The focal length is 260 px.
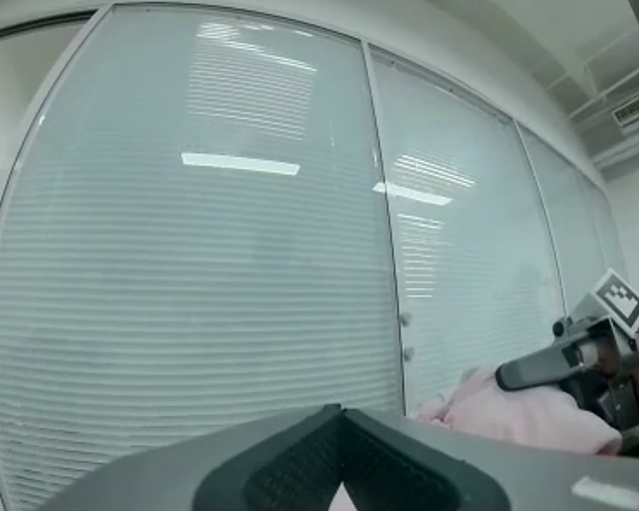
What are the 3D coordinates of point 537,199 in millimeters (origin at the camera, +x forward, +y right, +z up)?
(1262, 1301, 372)

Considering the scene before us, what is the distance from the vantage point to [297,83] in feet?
2.85

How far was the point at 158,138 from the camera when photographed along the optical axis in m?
0.65

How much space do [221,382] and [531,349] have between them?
121.2cm

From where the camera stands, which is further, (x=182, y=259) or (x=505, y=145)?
(x=505, y=145)

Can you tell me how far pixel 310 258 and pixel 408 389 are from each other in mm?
468

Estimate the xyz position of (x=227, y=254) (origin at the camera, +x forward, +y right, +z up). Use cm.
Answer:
(62.2, -22.5, 0.4)

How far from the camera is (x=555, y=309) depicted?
1035 millimetres

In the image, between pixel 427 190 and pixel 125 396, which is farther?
pixel 427 190

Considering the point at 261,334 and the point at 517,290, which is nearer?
the point at 261,334

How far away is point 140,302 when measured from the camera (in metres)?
0.53

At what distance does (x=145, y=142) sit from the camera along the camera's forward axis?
24.96 inches

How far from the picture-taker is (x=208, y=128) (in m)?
0.70

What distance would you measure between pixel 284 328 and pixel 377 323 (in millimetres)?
260

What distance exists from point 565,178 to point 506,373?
8.085 feet

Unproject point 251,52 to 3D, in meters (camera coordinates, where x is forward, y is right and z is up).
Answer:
(0.852, -0.264, 0.765)

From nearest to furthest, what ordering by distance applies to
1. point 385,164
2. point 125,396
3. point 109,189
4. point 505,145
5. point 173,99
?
1. point 125,396
2. point 109,189
3. point 173,99
4. point 385,164
5. point 505,145

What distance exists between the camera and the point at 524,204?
3.851ft

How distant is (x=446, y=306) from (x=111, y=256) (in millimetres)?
961

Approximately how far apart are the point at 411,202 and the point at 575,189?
2.09 m

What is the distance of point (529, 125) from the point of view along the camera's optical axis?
5.026 ft

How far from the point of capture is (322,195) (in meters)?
0.76

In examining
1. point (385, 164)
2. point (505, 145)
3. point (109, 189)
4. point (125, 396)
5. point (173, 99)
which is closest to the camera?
point (125, 396)
